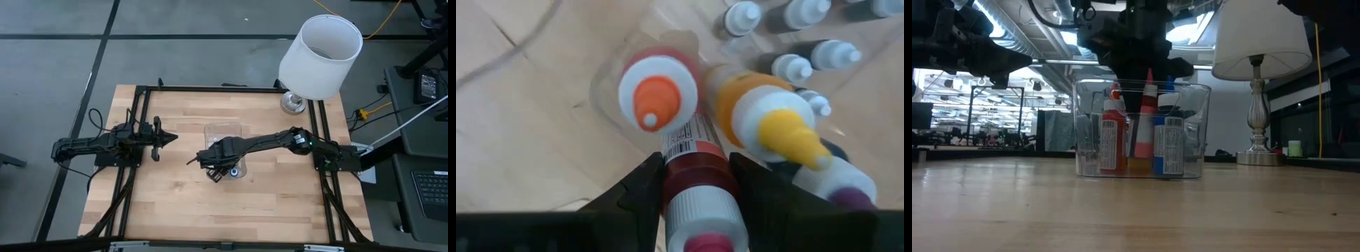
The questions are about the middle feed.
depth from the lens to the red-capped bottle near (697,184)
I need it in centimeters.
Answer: It's roughly 7.9 cm from the lens.
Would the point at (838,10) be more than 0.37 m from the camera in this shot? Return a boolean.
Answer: false
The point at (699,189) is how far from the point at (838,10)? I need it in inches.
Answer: The distance is about 6.5 in.
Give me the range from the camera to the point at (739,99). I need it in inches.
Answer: I'd estimate 3.5 in.
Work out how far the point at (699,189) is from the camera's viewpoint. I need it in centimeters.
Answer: I'd say 7.6 cm.
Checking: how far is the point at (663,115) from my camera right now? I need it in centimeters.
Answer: It's 7.5 cm away.
